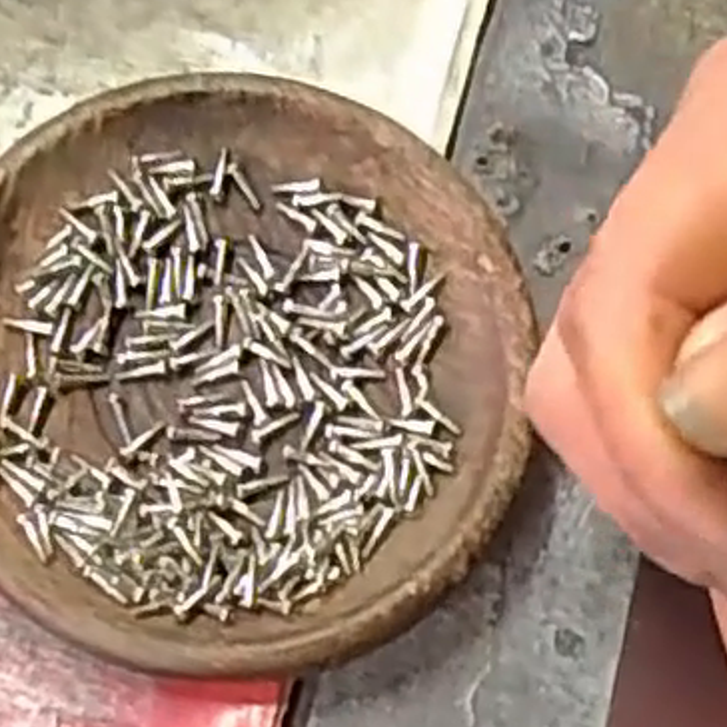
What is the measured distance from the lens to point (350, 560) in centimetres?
22.8

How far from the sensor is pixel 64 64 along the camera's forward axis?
0.898 ft

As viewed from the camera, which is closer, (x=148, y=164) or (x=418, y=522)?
(x=418, y=522)

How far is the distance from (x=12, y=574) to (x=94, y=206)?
75mm

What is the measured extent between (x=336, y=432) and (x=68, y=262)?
63 mm

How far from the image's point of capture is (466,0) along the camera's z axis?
0.28m

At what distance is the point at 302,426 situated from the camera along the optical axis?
0.24 metres

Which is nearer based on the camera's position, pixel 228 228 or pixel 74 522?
pixel 74 522

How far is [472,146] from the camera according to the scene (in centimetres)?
27.0

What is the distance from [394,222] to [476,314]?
0.084ft

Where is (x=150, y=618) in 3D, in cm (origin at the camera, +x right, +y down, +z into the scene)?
(-3.8, 4.5, 22.2)

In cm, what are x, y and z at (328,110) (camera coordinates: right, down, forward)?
(-0.7, -4.9, 25.1)

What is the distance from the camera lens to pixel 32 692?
230mm

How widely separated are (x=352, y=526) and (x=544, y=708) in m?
0.05

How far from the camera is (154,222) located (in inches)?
9.92

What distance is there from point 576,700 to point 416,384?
0.07 meters

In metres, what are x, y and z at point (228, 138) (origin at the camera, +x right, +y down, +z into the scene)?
(-0.027, -0.045, 0.255)

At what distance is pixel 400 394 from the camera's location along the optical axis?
24.1 cm

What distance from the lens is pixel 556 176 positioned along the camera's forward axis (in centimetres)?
26.8
